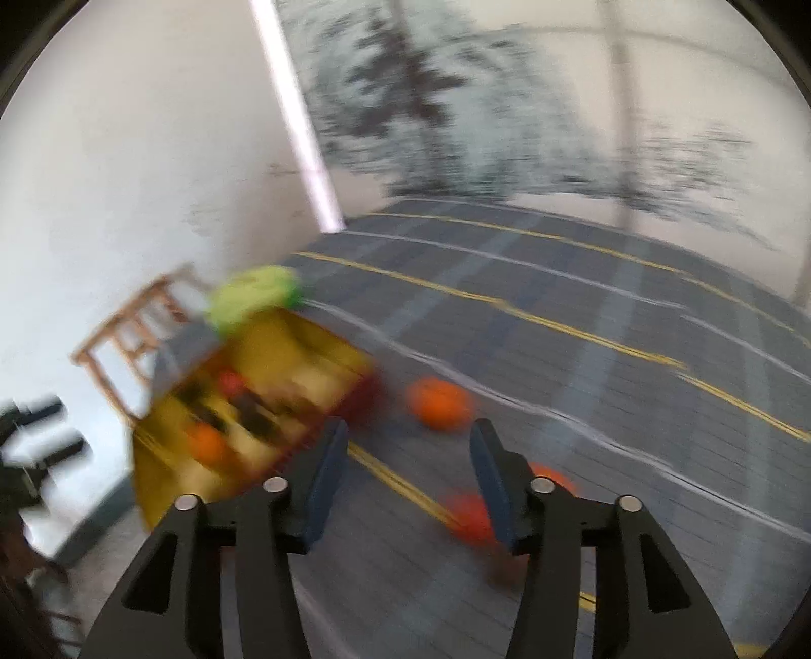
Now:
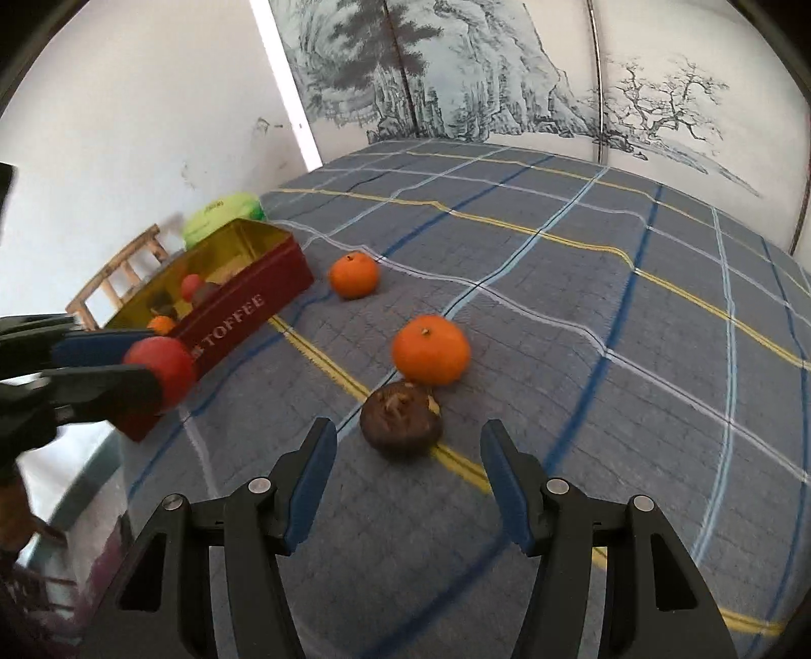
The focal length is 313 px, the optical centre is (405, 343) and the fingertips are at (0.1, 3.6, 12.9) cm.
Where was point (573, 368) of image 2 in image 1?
[653, 497]
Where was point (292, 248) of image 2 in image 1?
[368, 376]
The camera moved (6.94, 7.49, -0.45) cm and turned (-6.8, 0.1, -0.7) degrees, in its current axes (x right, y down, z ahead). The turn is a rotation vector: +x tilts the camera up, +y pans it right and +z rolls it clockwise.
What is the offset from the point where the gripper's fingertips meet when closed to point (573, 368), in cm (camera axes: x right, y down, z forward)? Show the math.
Same point in image 1: (653, 497)
Lens distortion: too large to triangulate
Depth: about 16.1 cm
Right of the camera: about 9.6 cm
Down from the camera: about 1.4 cm
Offset = (right, down, depth) - fingertips = (9.6, 1.4, 16.1) - (0.1, 3.6, 12.9) = (9.5, -2.2, 3.2) cm
Between the fingers? no
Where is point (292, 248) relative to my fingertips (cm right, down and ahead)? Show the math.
Same point in image 1: (368, 376)
Lens distortion: too large to triangulate
Depth: about 24.1 cm
Right of the camera: about -9.5 cm
Down from the camera: about -7.9 cm
Offset = (right, down, depth) - fingertips = (-9.5, -7.9, 24.1) - (0.1, 3.6, 12.9) = (-9.6, -11.5, 11.2) cm
Between the fingers? no
